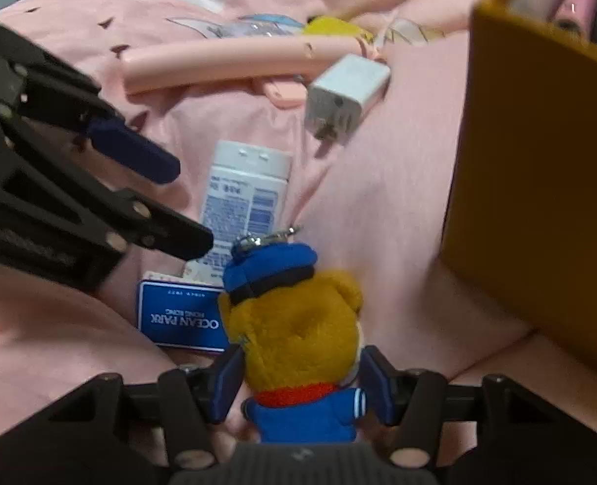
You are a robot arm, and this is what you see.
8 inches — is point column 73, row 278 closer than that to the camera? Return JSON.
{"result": true}
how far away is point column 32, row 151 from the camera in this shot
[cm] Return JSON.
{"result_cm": 8.9}
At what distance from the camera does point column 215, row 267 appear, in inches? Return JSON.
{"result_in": 7.9}
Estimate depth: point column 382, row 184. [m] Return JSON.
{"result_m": 0.178}
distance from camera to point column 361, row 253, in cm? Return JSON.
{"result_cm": 17.7}
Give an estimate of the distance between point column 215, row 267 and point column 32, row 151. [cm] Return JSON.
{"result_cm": 12.5}
